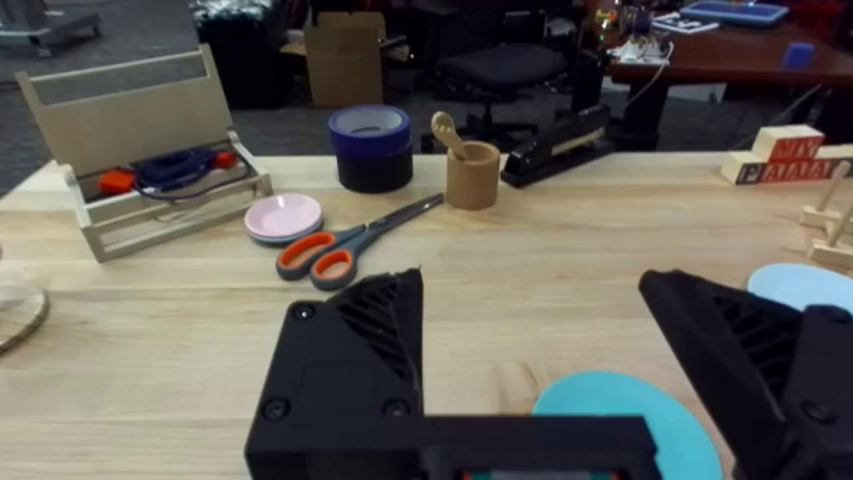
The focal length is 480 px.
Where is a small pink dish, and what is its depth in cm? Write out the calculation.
Location: (283, 215)
Edge pixels: (245, 215), (320, 215)
Apparent size = 320 - 245 = 75 px
Real size ≈ 7.9 cm
Depth = focal length * real size / apparent size = 480 * 7.9 / 75 = 50.6 cm
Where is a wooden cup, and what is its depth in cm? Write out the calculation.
Location: (472, 172)
Edge pixels: (471, 210), (474, 142)
Apparent size = sqrt((474 - 471)^2 + (210 - 142)^2) = 68 px
Real size ≈ 7.9 cm
Depth = focal length * real size / apparent size = 480 * 7.9 / 68 = 55.8 cm
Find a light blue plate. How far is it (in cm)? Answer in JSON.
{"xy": [591, 392], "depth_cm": 34.3}
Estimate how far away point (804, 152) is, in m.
0.57
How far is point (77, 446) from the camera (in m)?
0.32
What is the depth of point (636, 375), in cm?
36.3
